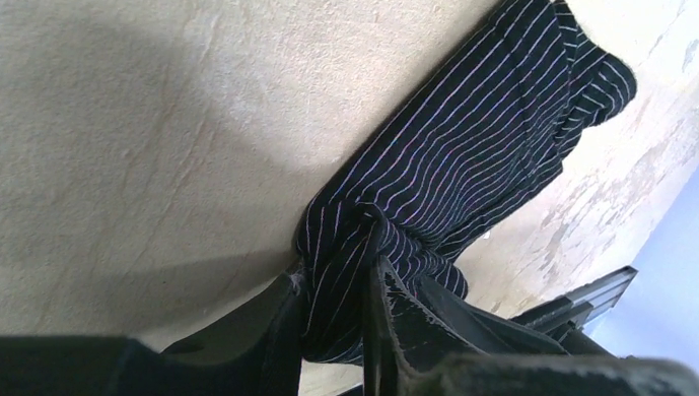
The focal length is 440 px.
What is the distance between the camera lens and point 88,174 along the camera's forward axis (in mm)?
97

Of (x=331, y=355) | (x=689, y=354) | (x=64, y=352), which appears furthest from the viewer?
(x=689, y=354)

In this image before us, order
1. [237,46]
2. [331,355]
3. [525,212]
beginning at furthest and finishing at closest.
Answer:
[525,212]
[331,355]
[237,46]

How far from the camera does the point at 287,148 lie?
0.13 m

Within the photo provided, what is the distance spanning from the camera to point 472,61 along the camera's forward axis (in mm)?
147

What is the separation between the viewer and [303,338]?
0.14m

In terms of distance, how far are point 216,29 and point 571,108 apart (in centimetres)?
15.9

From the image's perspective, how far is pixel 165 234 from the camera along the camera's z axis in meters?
0.12

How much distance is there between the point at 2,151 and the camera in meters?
0.09

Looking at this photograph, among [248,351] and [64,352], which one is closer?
[64,352]

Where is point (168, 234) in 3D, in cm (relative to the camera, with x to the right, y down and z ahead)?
(-4.8, 1.0, 11.7)

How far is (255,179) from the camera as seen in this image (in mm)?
125

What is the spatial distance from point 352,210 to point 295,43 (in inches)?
2.29

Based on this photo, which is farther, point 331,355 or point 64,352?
point 331,355

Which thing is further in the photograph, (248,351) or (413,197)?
(413,197)

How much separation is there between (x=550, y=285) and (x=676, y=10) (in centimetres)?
24.7

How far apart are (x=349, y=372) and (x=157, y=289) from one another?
0.443 ft

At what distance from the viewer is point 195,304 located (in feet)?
0.45

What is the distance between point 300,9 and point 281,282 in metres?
0.07

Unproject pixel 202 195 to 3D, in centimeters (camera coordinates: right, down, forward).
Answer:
(-3.9, -0.1, 11.7)

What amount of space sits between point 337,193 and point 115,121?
0.07 metres

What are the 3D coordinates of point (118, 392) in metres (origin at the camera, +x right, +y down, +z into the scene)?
(-0.020, 0.017, 0.039)

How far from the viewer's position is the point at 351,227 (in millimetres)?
146
